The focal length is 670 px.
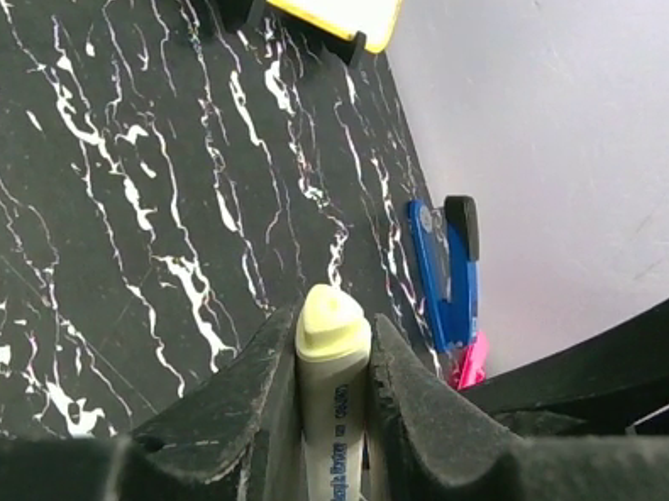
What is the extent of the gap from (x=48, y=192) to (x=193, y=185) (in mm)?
101

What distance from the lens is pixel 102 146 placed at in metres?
0.34

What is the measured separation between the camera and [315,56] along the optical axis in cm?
55.7

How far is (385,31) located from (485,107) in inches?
6.69

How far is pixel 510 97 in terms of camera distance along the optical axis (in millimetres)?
691

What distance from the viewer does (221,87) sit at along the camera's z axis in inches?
17.01

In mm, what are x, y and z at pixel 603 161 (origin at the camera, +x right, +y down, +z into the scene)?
(274, -90, 668)

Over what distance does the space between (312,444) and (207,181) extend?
28.7 centimetres

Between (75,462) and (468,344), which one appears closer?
(75,462)

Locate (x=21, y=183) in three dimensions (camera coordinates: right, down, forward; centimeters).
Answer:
(-13.8, -2.9, 29.1)

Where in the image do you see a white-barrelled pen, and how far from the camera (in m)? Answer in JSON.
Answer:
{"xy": [331, 440], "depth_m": 0.134}

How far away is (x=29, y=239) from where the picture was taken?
0.949 ft

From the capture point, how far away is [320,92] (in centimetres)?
55.0

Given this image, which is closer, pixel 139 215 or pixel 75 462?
pixel 75 462

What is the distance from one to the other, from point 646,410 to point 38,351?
0.23 metres

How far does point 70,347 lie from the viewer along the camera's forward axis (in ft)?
0.97

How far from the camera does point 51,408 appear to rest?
282 mm

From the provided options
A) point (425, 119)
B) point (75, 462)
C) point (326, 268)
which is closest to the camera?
point (75, 462)

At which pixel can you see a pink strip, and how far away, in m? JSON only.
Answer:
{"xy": [469, 359], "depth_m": 0.678}
